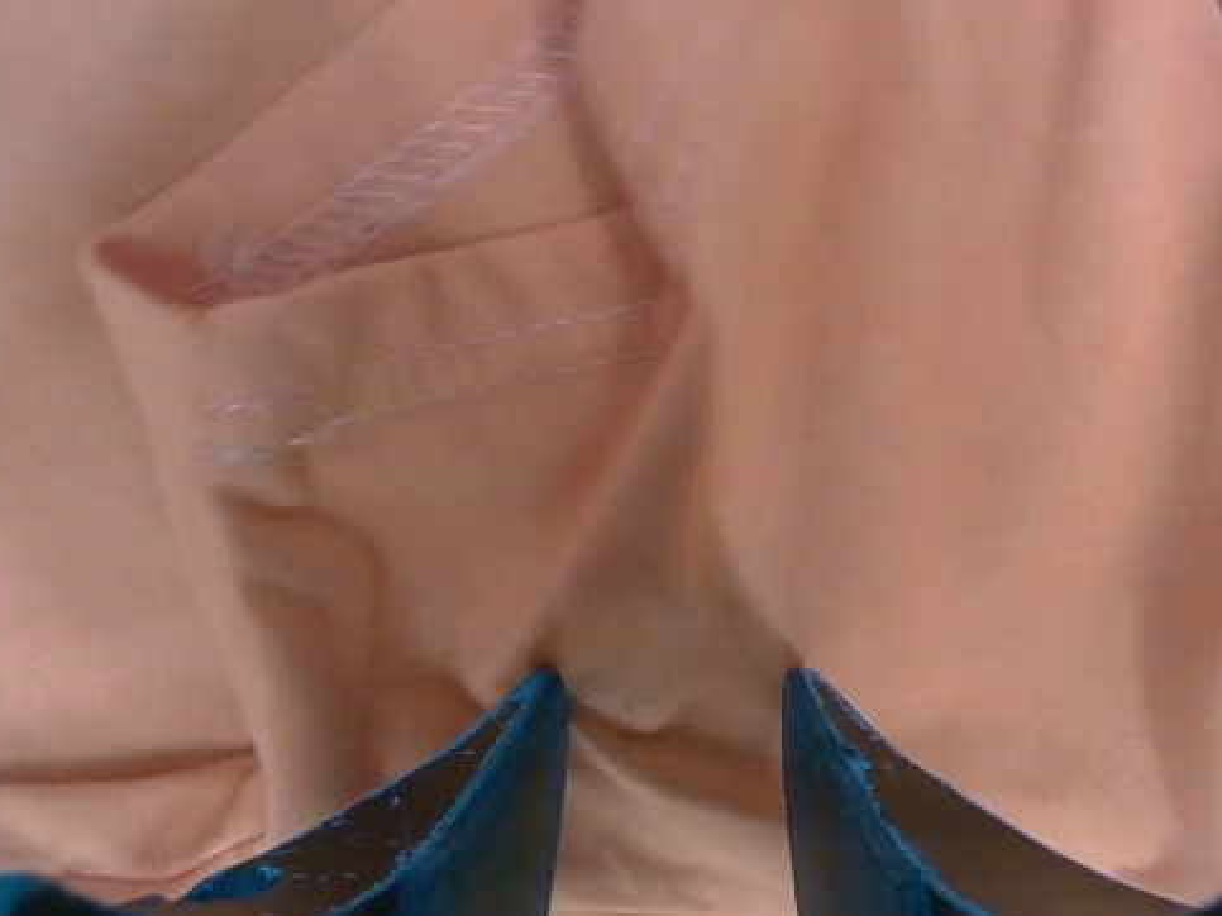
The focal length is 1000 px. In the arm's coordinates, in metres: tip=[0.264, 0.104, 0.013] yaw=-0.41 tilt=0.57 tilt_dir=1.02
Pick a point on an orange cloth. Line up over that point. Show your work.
Orange cloth: pixel (977, 330)
Going straight down, the gripper lands at: (673, 689)
Gap right in the image ≈ 0.041 m
Gap up in the image ≈ 0.054 m
Image right, in the arm's axes = (cos(yaw), sin(yaw)) = (cos(-0.41), sin(-0.41)) = (0.917, -0.399)
Image up, in the arm's axes = (-sin(yaw), cos(yaw)) = (0.399, 0.917)
Move = gap right × image right + gap up × image up = 0.041 × (0.917, -0.399) + 0.054 × (0.399, 0.917) = (0.059, 0.033) m
Target = tip + move = (0.264, 0.104) + (0.059, 0.033) = (0.323, 0.137) m
Length of the move = √(0.059² + 0.033²) = 0.068 m
Lined up already (within 0.02 m)? 0.068 ≥ 0.02, so no
